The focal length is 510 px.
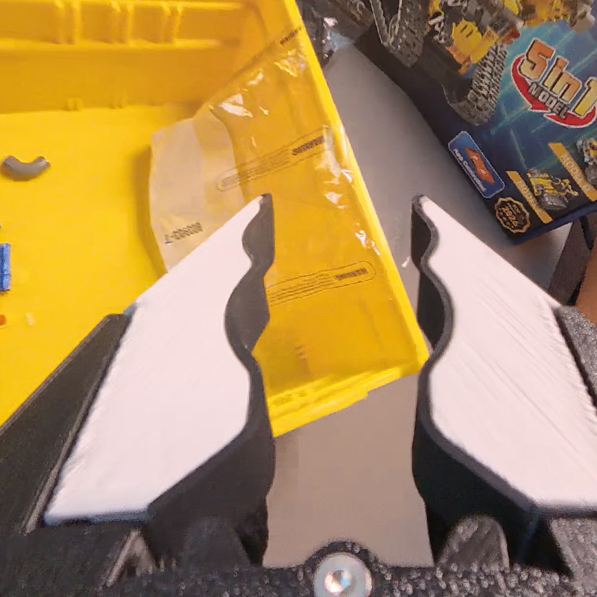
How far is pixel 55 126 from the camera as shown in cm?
28.8

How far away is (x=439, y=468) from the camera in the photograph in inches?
2.86

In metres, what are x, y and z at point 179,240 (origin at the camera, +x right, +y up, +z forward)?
(-0.061, 0.033, 0.274)

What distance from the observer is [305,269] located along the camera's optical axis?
0.863 ft

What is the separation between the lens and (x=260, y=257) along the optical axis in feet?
0.399

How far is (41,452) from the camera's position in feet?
0.244

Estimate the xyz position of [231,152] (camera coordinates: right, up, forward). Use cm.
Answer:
(-3.3, 7.7, 26.2)

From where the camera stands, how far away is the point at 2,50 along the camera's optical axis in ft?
0.788

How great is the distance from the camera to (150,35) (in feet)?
0.852

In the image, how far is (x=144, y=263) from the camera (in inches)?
11.30

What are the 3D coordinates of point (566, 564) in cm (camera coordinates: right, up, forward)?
(3.0, -2.9, 5.8)

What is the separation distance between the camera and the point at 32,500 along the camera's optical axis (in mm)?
69
